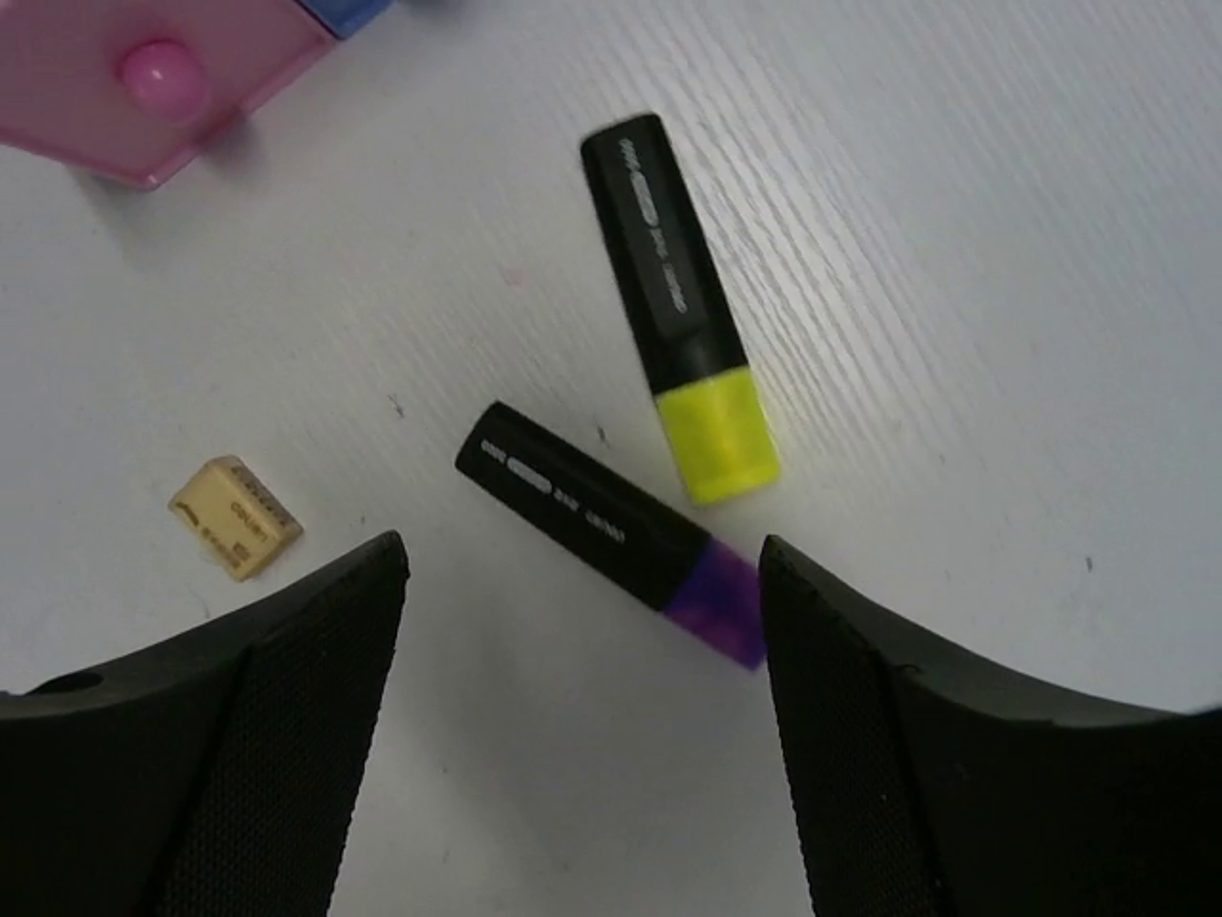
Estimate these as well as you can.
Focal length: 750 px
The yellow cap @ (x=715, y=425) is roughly 3 cm across.
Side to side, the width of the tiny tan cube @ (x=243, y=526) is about 3 cm.
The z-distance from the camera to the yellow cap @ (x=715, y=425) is 20 cm.
